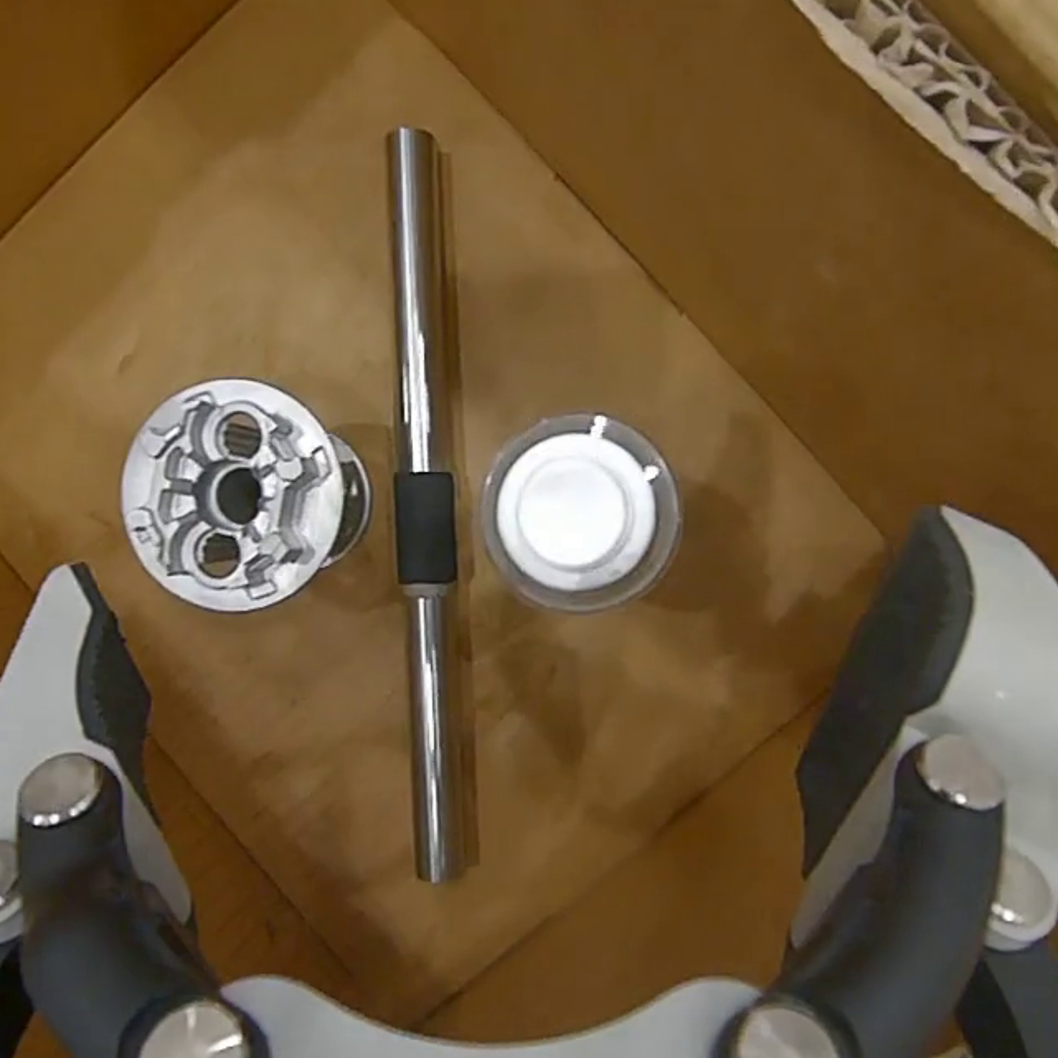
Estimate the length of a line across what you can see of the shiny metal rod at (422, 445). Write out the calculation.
Actual span ≈ 23.1 cm
Endpoints: (406, 127), (446, 881)
Span in the image = √((446 − 406)² + (881 − 127)²) = 755 px
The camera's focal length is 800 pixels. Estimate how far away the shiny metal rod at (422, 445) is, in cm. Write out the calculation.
Depth = focal length × actual span / span in the image = 800 × 23.1 / 755 = 24.5 cm
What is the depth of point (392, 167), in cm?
24.7
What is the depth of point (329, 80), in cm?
26.1
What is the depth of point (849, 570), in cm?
24.3
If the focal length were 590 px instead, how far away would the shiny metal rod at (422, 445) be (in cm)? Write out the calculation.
Depth = focal length × actual span / span in the image = 590 × 23.1 / 755 = 18.1 cm
